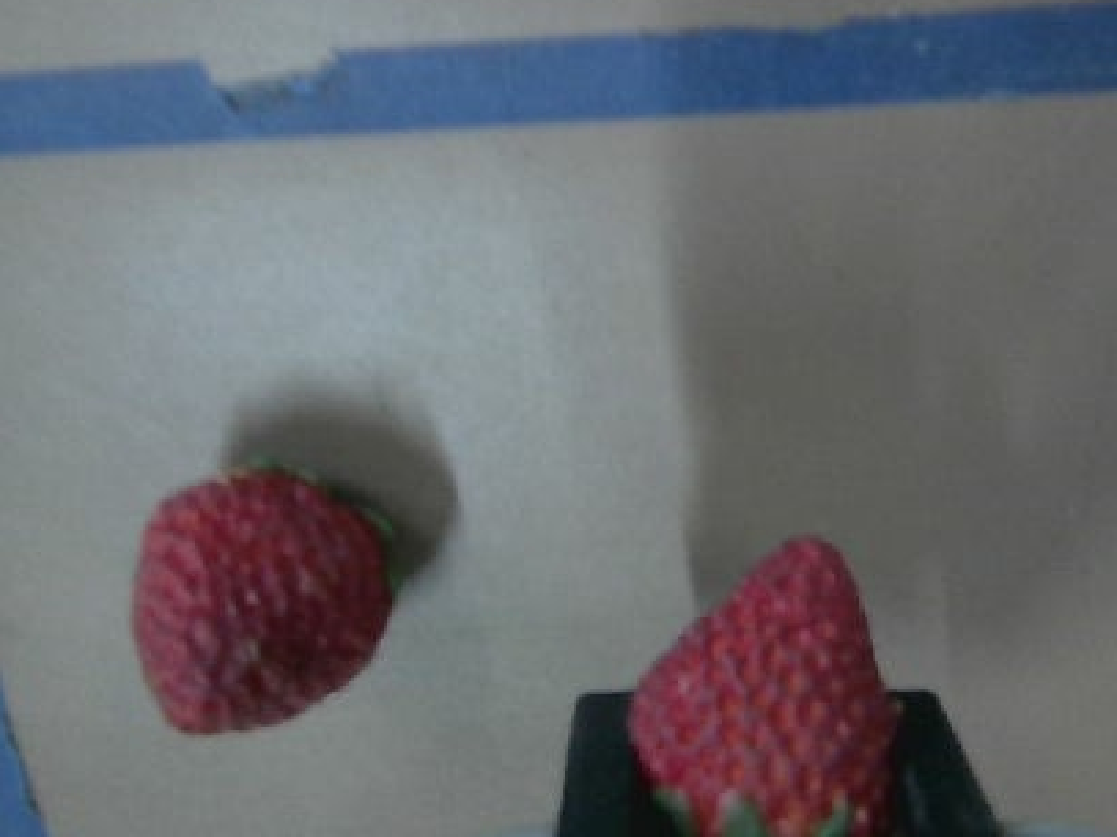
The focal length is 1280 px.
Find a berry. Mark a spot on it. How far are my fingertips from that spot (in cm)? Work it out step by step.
Where the fingertips would meet: pixel (757, 774), depth ≈ 16.0 cm
Berry: pixel (262, 596), depth ≈ 14.7 cm
Ahead = object depth - fingertip depth = 14.7 - 16.0 = -1.3 cm
Right of the fingertips ≈ -5.8 cm
Down from the fingertips ≈ -2.5 cm
Total distance = √(ahead² + right² + down²) = √((-1.3)² + (-5.8)² + (-2.5)²) = 6.4 cm
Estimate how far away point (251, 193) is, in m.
0.155
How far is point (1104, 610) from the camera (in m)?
0.166
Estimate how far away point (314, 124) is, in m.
0.151
